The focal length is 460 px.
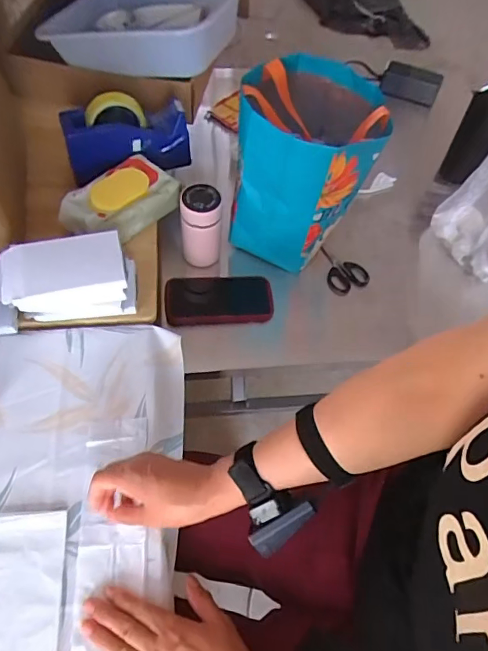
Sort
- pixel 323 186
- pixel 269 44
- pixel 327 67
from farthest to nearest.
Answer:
pixel 269 44, pixel 327 67, pixel 323 186

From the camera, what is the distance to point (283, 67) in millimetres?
707

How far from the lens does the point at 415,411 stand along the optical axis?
0.381 metres

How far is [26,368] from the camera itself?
62.7cm

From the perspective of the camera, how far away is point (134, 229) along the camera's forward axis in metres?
0.732

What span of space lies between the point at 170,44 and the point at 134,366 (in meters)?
0.552

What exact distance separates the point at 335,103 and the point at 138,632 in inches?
31.86

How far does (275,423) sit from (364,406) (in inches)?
30.31

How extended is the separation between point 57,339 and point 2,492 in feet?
0.684

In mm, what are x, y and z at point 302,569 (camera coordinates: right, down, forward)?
(64, 267, 497)

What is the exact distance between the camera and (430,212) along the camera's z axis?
36.12 inches

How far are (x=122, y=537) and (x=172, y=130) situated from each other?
2.096 ft

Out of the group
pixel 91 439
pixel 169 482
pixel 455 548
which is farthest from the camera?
pixel 91 439

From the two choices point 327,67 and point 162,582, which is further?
point 327,67

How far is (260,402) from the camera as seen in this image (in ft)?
3.065

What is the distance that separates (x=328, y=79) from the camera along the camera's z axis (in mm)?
741

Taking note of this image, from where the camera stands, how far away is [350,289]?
79.3 cm

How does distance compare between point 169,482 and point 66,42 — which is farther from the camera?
point 66,42

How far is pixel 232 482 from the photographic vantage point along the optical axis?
0.430 m

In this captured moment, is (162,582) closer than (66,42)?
Yes

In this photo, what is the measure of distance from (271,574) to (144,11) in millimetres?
1050

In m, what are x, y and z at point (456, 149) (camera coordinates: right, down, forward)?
(0.410, -0.339, 0.905)

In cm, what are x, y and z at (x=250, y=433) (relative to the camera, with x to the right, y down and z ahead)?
(1.6, 26.7, 113.1)
